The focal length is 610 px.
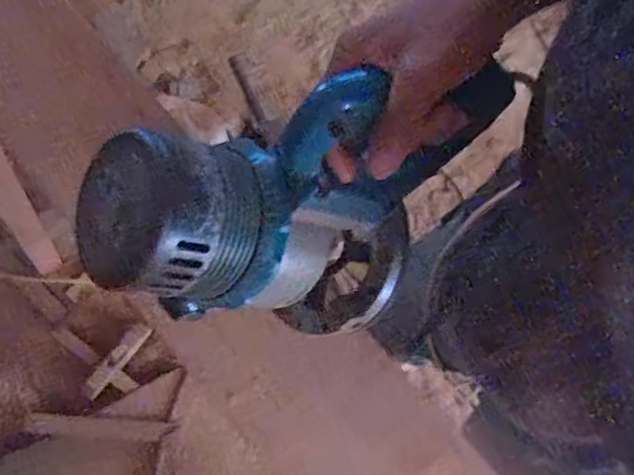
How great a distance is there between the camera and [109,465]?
1.11m

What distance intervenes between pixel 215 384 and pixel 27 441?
1.163 ft

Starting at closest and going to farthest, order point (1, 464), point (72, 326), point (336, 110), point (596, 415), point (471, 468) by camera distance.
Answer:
point (336, 110)
point (596, 415)
point (471, 468)
point (1, 464)
point (72, 326)

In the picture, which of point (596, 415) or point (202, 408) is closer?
point (596, 415)

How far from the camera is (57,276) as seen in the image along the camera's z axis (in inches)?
48.34

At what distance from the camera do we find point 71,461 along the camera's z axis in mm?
1104

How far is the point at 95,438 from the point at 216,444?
228mm

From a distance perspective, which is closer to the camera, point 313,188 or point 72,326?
point 313,188

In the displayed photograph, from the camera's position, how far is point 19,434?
43.07 inches

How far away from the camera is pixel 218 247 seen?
366mm

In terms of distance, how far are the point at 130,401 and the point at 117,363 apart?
80mm

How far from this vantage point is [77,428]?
1139mm

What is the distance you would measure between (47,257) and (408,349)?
0.91 metres

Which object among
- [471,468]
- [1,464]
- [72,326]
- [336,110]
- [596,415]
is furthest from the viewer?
[72,326]

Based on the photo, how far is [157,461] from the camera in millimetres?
1138

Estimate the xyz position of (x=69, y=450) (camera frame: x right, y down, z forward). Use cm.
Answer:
(-45.5, 39.1, 111.2)

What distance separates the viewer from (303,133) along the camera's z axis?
14.93 inches

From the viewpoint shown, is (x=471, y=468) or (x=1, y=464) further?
(x=1, y=464)

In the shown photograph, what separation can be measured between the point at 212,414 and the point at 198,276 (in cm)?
89.1

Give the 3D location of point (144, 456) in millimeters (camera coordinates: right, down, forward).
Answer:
(-321, 405, 1132)

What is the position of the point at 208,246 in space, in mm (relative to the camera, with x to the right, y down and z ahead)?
(-65, 5, 360)

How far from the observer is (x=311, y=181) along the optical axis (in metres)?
0.39

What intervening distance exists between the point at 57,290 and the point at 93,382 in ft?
0.67
